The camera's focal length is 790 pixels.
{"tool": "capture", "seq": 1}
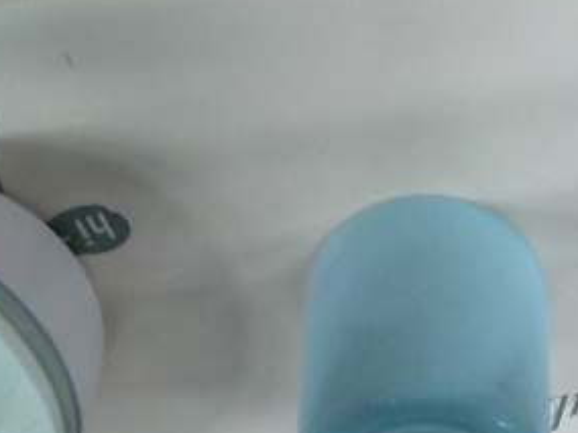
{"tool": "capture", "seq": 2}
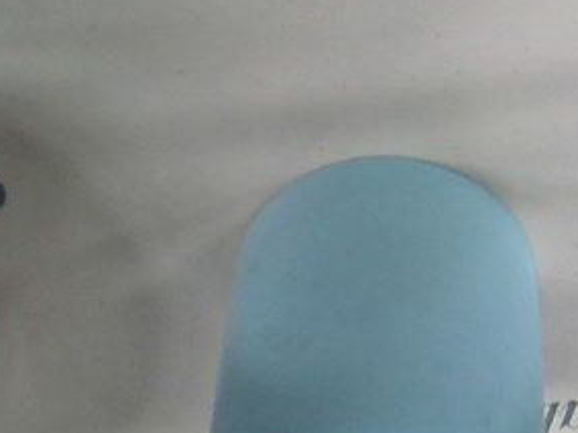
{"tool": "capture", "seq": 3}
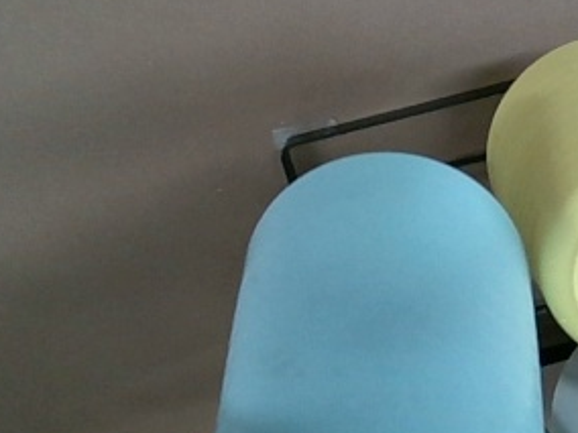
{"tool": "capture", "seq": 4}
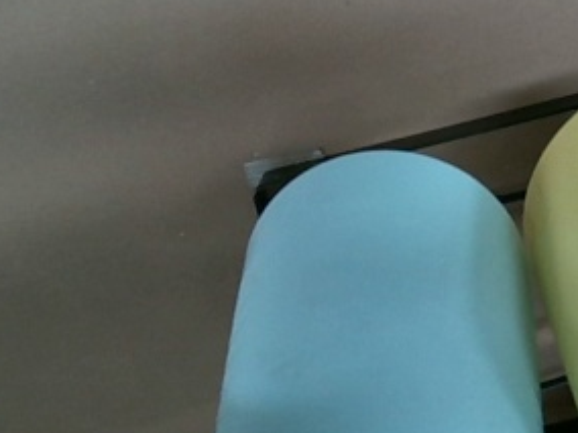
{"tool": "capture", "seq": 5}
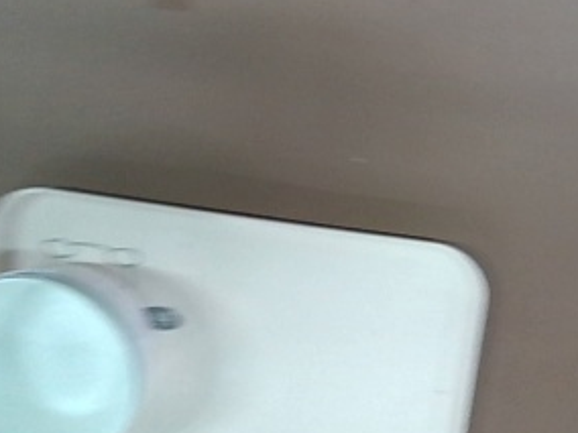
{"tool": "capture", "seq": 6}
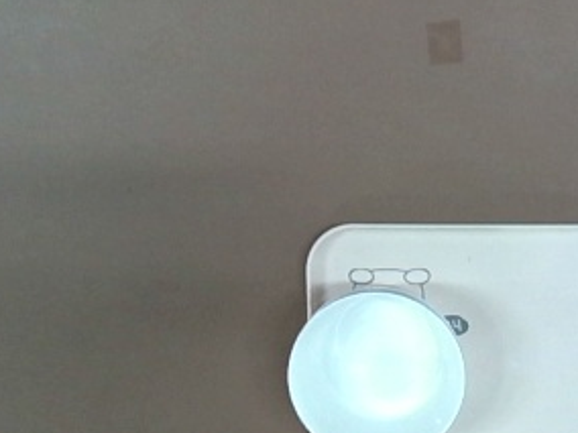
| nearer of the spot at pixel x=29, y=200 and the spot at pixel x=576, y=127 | the spot at pixel x=576, y=127 |
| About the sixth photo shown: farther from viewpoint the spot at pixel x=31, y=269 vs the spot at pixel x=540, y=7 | the spot at pixel x=31, y=269 |
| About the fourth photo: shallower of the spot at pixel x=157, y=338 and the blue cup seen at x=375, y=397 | the blue cup seen at x=375, y=397 |
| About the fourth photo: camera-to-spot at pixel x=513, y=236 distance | 17.5 cm |
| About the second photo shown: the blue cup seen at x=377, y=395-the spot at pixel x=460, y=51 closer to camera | the blue cup seen at x=377, y=395 |
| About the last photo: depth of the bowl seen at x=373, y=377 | 57.6 cm |
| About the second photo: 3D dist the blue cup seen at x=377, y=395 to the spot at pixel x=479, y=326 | 2.6 cm |
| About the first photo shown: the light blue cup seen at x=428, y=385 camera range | 16.5 cm |
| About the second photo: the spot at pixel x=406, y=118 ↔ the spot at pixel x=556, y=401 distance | 9.1 cm |
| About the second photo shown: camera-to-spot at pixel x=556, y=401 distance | 20.6 cm |
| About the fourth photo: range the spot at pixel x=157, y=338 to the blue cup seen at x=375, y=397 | 18.5 cm |
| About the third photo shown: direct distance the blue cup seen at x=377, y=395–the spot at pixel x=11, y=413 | 30.1 cm |
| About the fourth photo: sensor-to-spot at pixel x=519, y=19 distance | 24.7 cm |
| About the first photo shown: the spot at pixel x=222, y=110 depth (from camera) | 22.7 cm |
